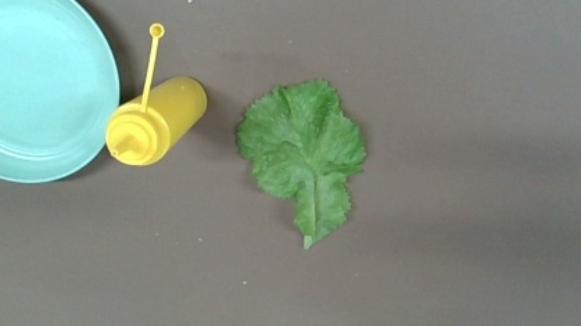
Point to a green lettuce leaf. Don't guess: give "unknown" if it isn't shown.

[305, 153]

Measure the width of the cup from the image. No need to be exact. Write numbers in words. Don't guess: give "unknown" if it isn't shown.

unknown

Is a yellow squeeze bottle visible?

Yes.

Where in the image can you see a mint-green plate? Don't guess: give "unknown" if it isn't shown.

[13, 74]

